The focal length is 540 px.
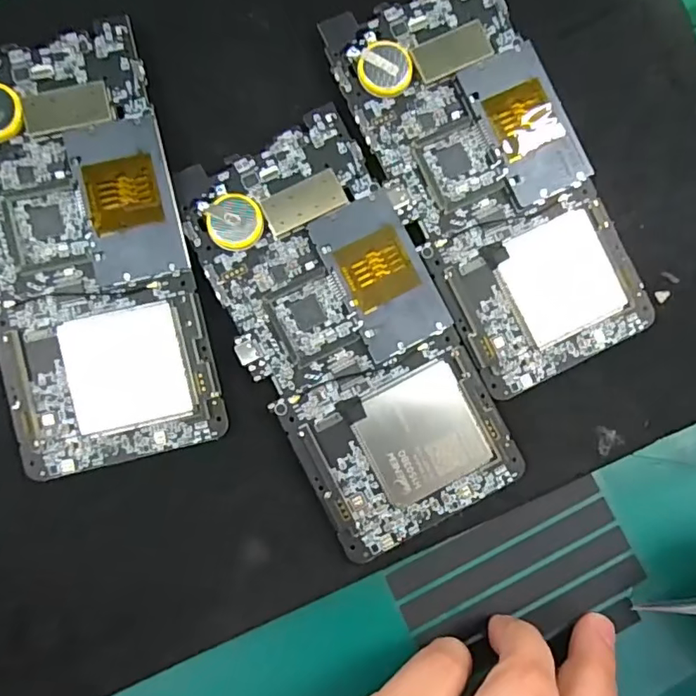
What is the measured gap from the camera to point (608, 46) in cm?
21.5

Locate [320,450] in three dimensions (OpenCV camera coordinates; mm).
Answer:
(-10, 37, 195)

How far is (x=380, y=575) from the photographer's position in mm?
204

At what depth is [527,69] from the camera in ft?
0.670

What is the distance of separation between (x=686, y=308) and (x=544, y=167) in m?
0.080

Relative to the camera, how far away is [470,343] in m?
0.202

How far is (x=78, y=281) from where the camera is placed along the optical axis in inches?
7.81

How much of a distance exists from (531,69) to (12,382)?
0.221 m

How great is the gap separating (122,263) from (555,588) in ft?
0.661

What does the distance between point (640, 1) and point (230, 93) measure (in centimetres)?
16.6

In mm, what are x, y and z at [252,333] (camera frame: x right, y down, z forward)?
(-35, -5, 199)

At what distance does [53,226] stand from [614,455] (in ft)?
0.734

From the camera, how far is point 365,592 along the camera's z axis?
0.675 feet

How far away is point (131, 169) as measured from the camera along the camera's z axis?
19.6cm

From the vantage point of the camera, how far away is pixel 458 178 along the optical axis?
20.6 cm

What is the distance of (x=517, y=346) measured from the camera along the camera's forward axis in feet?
0.667

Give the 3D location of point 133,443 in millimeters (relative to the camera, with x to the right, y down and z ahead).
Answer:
(-77, 35, 197)

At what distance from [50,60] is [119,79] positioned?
0.024 m
